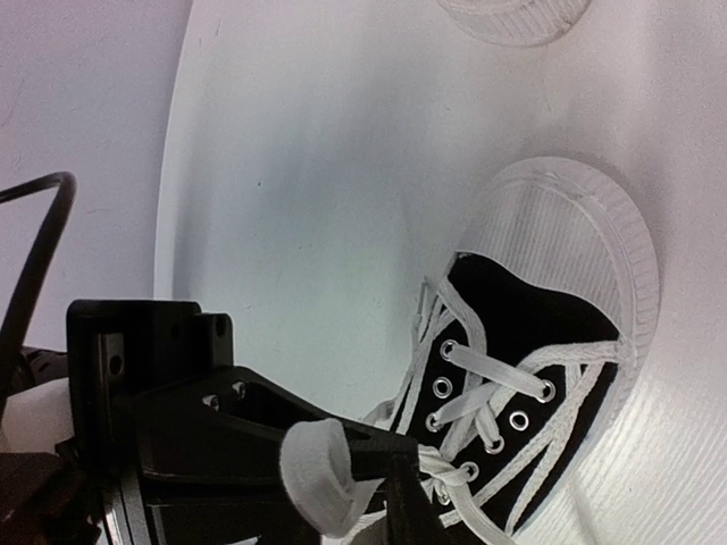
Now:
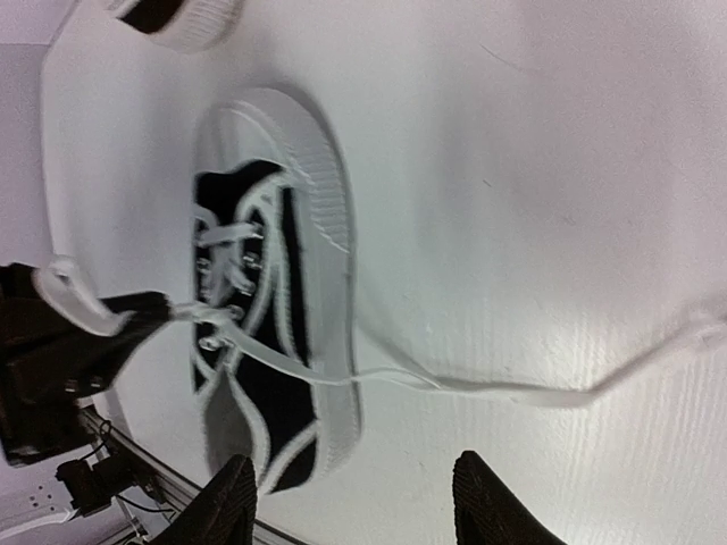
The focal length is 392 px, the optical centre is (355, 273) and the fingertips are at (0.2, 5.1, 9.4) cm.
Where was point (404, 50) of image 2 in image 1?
out of view
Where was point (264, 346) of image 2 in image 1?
[489, 522]
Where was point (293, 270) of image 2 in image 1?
[564, 455]
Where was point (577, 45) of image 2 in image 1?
out of view
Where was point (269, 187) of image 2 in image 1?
[593, 354]
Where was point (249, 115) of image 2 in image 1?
[601, 229]
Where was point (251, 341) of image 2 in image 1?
[479, 515]
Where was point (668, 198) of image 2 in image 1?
out of view
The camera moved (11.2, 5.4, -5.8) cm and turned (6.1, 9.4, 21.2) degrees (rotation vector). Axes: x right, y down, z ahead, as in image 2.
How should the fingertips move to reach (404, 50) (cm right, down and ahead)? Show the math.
Match in image 1: out of view, so can't triangulate
Depth ≈ 17.3 cm
Right of the camera ≈ 2.5 cm
Down from the camera ≈ -11.1 cm
From the fingertips = (right, down, depth) - fingertips = (2.5, -11.1, 17.3) - (0.2, 5.1, 9.4) = (2.3, -16.2, 7.9) cm
If I closed now, would that point be between the fingertips? no
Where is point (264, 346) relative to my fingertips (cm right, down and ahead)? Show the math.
Match in image 1: (489, 522)
Lens distortion: too large to triangulate
Depth ≈ 18.7 cm
Right of the camera ≈ -4.5 cm
Down from the camera ≈ 3.6 cm
From the fingertips = (right, down, depth) - fingertips = (-4.5, 3.6, 18.7) - (0.2, 5.1, 9.4) = (-4.7, -1.5, 9.3) cm
If I closed now, would that point be between the fingertips? no
